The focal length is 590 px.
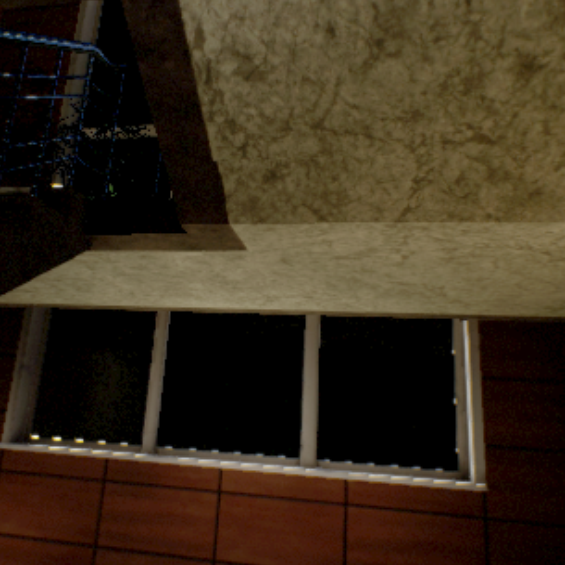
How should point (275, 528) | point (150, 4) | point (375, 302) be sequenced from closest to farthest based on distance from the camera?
point (150, 4) < point (375, 302) < point (275, 528)

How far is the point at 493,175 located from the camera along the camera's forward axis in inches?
98.9

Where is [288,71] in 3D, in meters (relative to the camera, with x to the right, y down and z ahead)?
(0.02, -0.84, 2.29)

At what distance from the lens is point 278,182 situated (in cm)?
266

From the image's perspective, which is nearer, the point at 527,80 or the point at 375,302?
the point at 527,80

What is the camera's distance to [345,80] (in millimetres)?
2290

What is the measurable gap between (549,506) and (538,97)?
3.35 metres

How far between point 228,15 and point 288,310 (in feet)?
9.98

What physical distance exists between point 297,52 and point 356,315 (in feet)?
10.0

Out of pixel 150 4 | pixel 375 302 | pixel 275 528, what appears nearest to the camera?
pixel 150 4

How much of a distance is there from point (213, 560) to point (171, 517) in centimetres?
46

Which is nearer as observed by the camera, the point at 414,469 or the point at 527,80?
the point at 527,80

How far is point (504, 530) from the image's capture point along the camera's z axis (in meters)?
4.53

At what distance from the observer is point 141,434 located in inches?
207

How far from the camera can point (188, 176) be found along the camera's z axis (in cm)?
270

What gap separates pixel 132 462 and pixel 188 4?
396 cm

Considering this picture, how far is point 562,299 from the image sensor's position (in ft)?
13.3

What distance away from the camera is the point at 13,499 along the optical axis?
5.11 meters

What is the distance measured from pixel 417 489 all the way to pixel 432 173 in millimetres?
2952

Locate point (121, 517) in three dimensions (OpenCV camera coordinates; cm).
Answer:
(-134, 191, 494)

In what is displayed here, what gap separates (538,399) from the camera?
4.69 metres

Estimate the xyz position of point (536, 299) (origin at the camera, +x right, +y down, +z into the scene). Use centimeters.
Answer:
(166, 9, 408)
